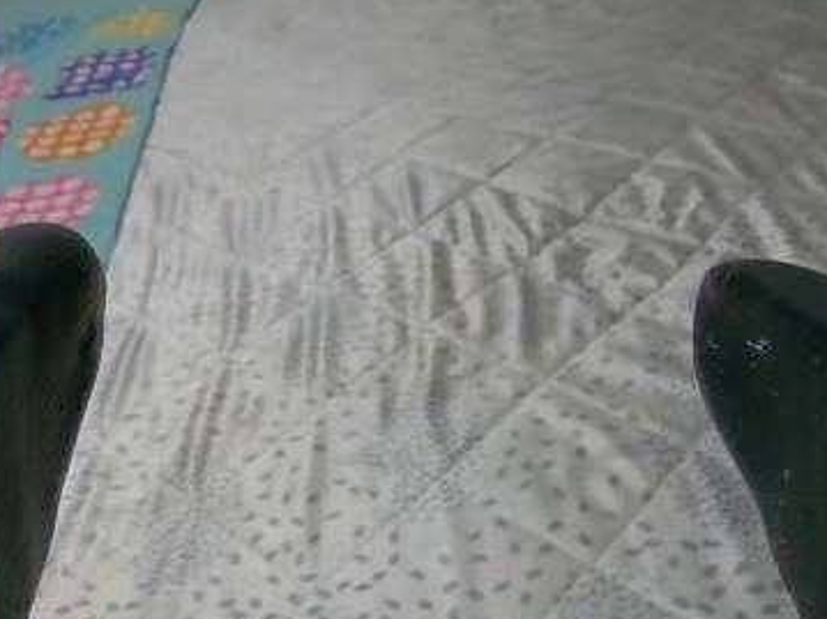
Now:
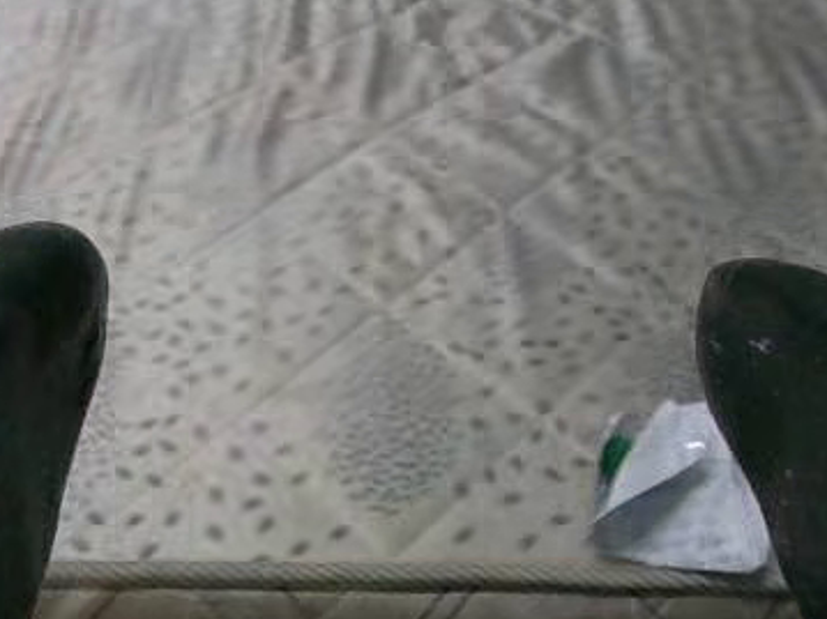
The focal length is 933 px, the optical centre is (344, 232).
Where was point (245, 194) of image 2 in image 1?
[425, 457]
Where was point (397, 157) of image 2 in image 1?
[568, 401]
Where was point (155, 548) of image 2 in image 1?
out of view
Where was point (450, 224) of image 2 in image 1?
[640, 465]
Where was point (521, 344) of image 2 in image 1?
[749, 590]
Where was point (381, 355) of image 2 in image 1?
[602, 617]
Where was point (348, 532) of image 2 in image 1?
out of view
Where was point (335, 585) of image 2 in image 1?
out of view
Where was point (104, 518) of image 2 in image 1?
out of view
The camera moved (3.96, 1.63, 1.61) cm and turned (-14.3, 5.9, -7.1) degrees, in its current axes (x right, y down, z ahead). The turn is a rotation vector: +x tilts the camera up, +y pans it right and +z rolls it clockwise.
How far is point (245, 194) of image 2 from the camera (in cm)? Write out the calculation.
In image 1: (425, 457)
Lens distortion: small
With the camera's turn undone = (425, 457) rotated by (14.3, -5.9, 7.1) degrees = (314, 222)
Shift in x = 314 - 245 = 69 px
Pixels from centre = 314 - 344 = -30 px
Depth = (focal length × move right - pixels from centre × move ahead) / shift = (933 × 3.96 - (-30) × 1.61) / 69 = (3694.68 - (-48.3)) / 69 = 3742.98 / 69 = 54.2 cm
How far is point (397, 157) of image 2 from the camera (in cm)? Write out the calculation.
In image 1: (568, 401)
Lens distortion: small
With the camera's turn undone = (568, 401) rotated by (14.3, -5.9, 7.1) degrees = (458, 185)
Shift in x = 458 - 397 = 61 px
Pixels from centre = 458 - 344 = 114 px
Depth = (focal length × move right - pixels from centre × move ahead) / shift = (933 × 3.96 - 114 × 1.61) / 61 = (3694.68 - 183.54) / 61 = 3511.14 / 61 = 57.6 cm
